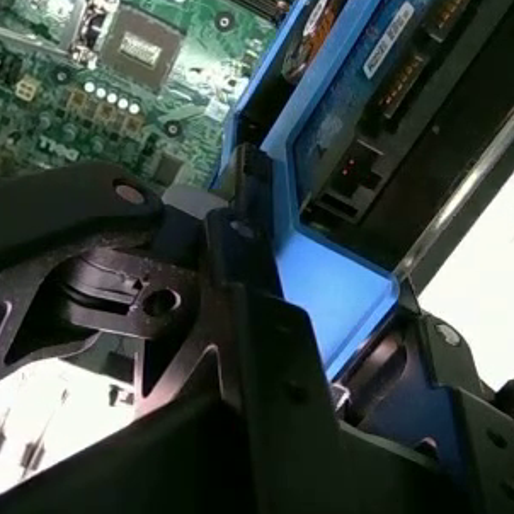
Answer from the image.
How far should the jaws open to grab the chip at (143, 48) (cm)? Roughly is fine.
About 4 cm

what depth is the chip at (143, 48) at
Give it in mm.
About 401 mm

